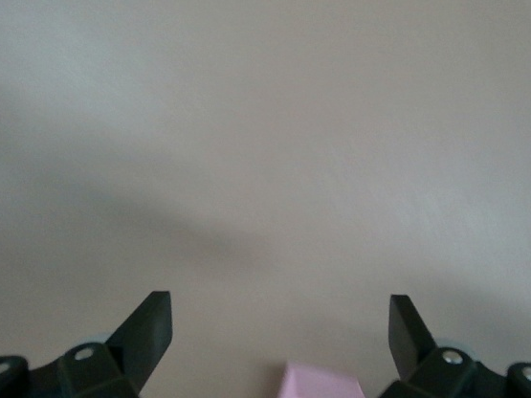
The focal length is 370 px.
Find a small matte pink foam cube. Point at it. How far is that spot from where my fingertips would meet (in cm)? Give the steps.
Where the fingertips would meet: at (281, 312), depth ≈ 16.4 cm
Small matte pink foam cube: at (321, 383), depth ≈ 32.9 cm
Forward = object depth - fingertip depth = 32.9 - 16.4 = 16.5 cm
Right of the fingertips ≈ 2.6 cm
Down from the fingertips ≈ 12.6 cm
Distance = sqrt(forward^2 + right^2 + down^2) = sqrt(16.5^2 + 2.6^2 + 12.6^2) = 20.9 cm
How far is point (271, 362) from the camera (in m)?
0.33
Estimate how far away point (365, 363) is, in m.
0.34
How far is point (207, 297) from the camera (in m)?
0.33
